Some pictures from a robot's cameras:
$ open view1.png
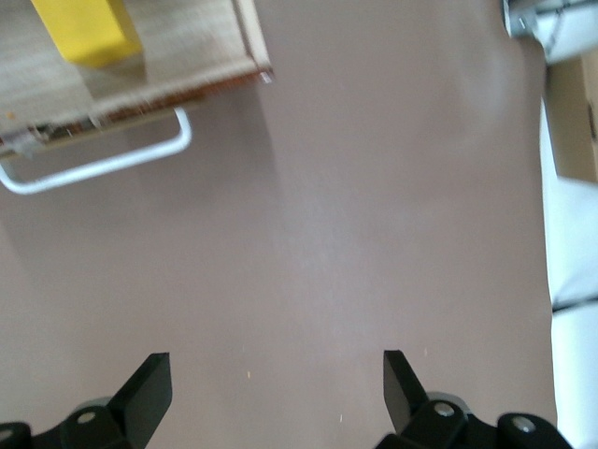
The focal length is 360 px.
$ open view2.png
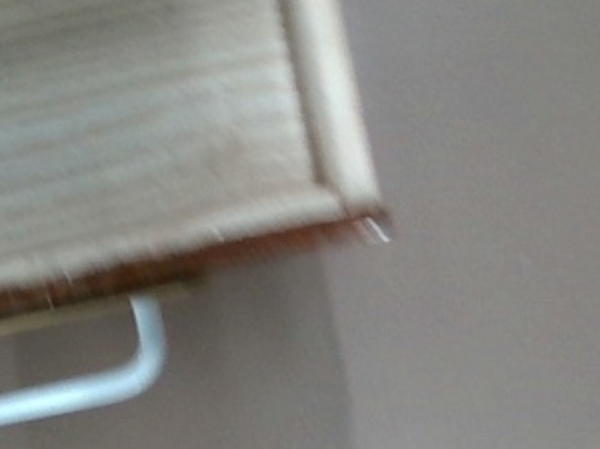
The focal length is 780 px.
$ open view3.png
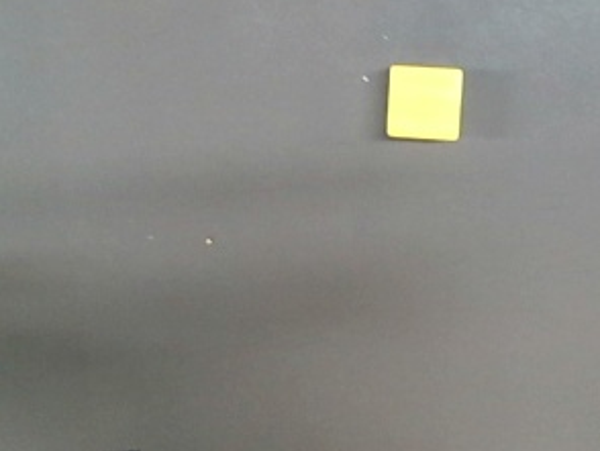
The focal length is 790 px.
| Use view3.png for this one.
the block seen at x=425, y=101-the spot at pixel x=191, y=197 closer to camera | block seen at x=425, y=101 |
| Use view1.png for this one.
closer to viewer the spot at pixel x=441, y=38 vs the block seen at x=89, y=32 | block seen at x=89, y=32 |
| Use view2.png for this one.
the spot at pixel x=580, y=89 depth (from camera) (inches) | 16.8 |
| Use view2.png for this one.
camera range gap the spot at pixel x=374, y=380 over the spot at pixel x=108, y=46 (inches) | 4.1 |
